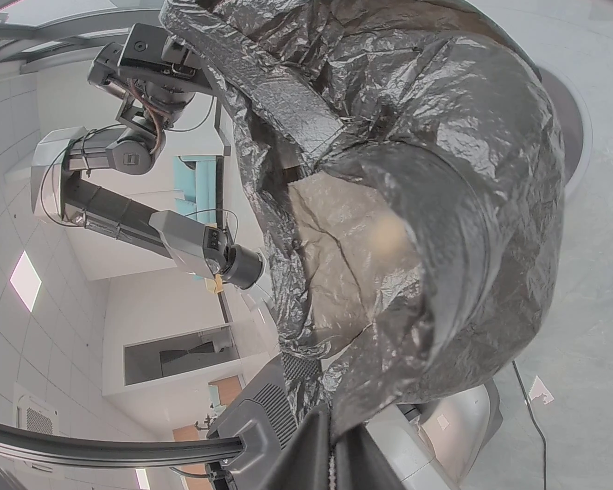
[INFO] the point at (x=448, y=453)/the point at (x=202, y=457) closer to camera: The point at (x=202, y=457).
[INFO] more remote of the point at (x=181, y=246) and the point at (x=223, y=484): The point at (x=181, y=246).
[INFO] camera depth of the point at (x=199, y=253): 46.3 cm.
